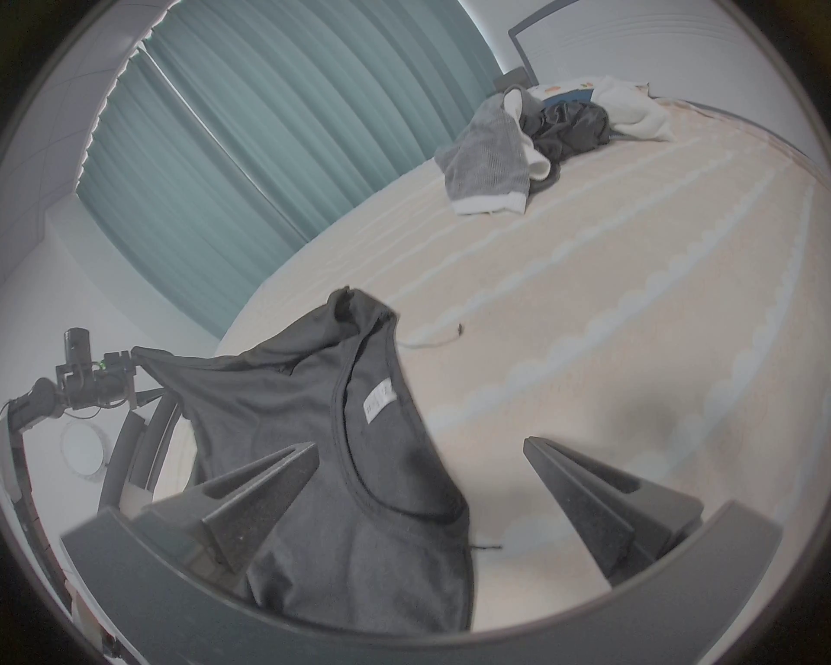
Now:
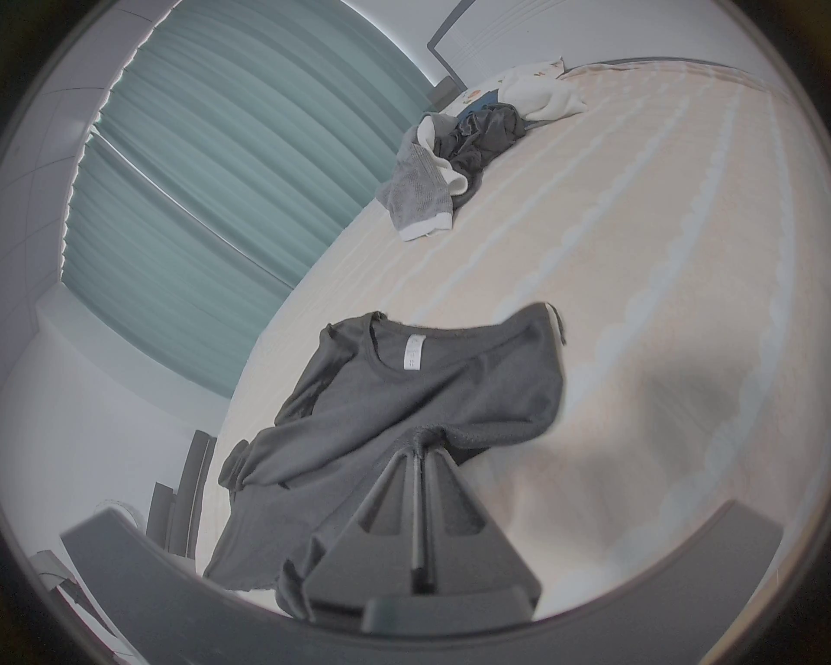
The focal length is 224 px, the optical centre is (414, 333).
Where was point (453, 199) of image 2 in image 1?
[531, 182]
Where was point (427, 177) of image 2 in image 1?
[508, 149]
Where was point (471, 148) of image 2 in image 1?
[555, 137]
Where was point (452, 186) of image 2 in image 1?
[533, 168]
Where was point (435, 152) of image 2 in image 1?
[520, 127]
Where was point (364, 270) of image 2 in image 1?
[401, 236]
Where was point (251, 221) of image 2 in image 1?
[281, 164]
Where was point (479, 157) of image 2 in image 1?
[560, 149]
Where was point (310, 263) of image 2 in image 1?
[332, 219]
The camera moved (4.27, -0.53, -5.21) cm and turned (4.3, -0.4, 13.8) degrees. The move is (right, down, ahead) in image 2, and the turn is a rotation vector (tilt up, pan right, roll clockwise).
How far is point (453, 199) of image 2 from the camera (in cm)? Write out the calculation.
Match in image 1: (531, 182)
Lens distortion: too large to triangulate
Depth by eye ≈ 29.8 cm
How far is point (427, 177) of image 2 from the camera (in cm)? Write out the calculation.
Match in image 1: (508, 149)
Lens distortion: too large to triangulate
Depth by eye ≈ 28.3 cm
